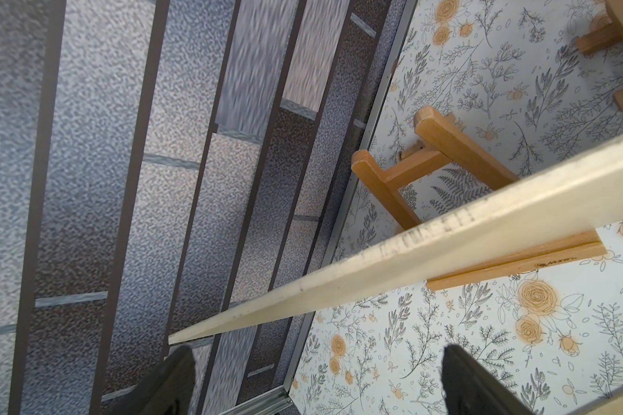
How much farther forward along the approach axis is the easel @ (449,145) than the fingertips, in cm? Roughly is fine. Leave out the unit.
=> 16
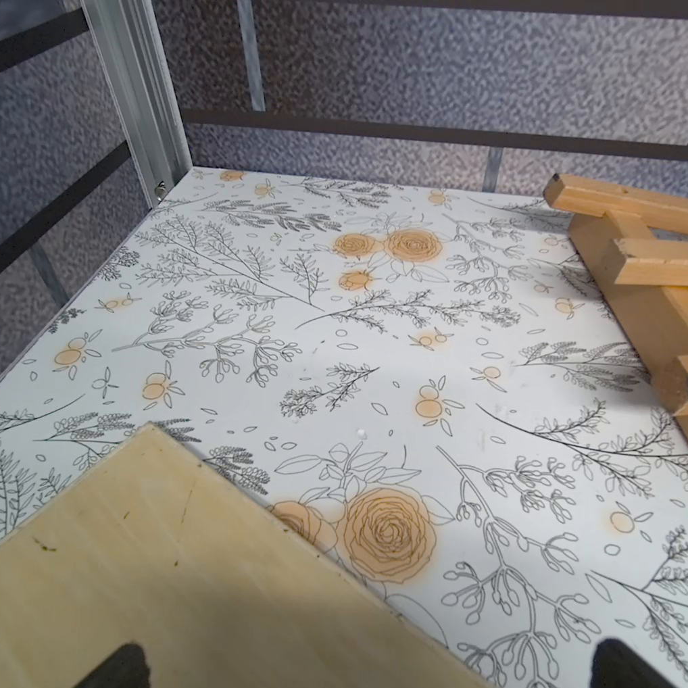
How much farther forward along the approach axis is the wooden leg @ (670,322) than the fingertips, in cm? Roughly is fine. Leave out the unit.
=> 16
